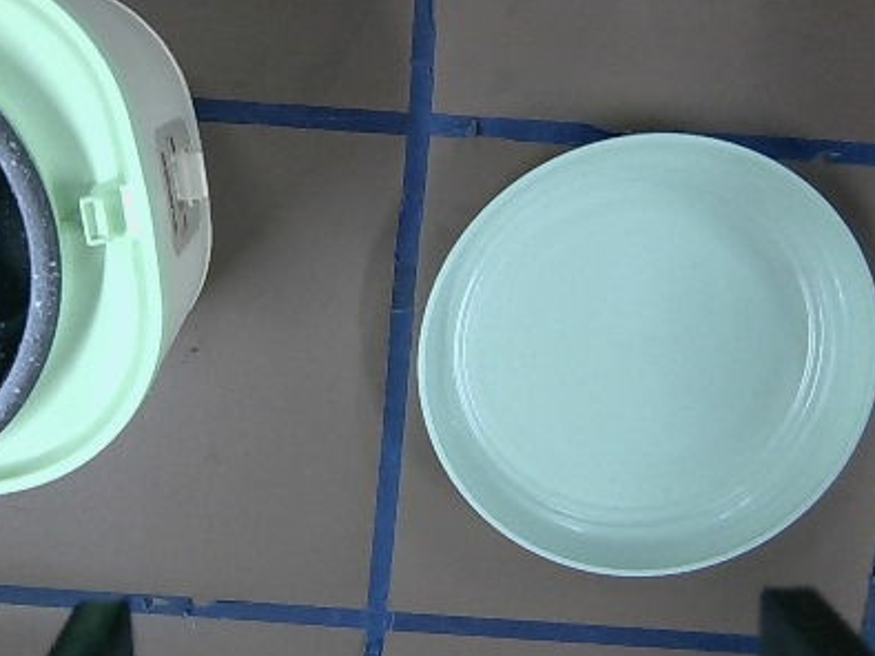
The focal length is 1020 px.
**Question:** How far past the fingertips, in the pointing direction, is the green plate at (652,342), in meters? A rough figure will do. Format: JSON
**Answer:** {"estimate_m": 0.30}

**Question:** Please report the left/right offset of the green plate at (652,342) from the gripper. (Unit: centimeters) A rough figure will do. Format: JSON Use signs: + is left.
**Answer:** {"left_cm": -12}

